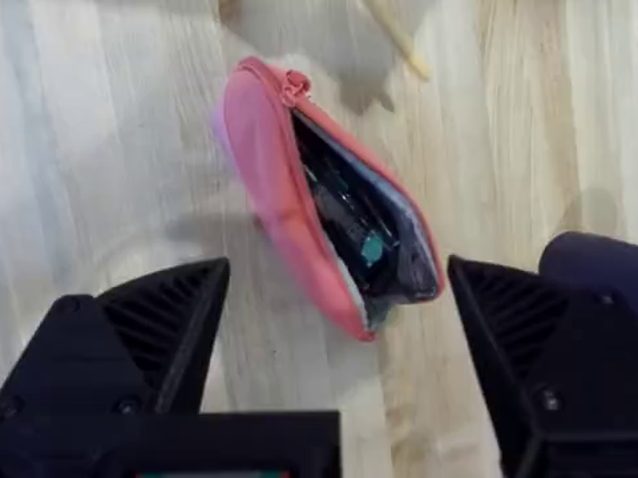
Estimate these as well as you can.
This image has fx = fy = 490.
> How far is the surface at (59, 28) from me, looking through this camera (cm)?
Its depth is about 37.1 centimeters.
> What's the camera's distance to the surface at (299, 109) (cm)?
Looks like 32.1 centimeters.
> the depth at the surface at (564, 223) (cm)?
Its depth is about 47.0 centimeters.
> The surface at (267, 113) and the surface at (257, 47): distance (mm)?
I get 107 millimeters.
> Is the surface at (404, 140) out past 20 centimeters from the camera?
yep
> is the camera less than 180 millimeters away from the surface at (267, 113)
nope
